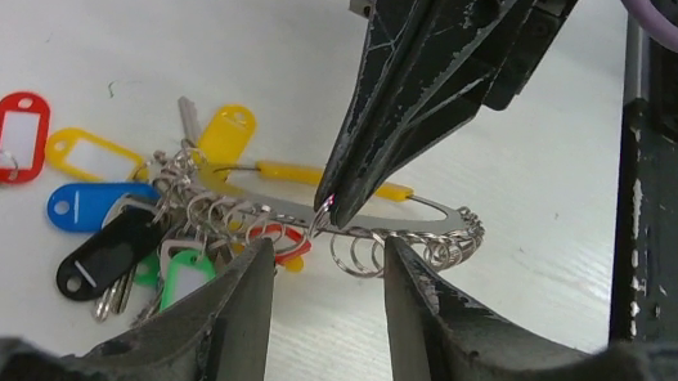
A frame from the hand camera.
Q1. If the camera were level and pointing due north, would the red tag located at <22, 113> be toward the east or west?
A1. West.

Q2. Between the blue tag located at <79, 206> and the image centre, which has the smaller pixel x-coordinate, the object or the centre?
A2. The object.

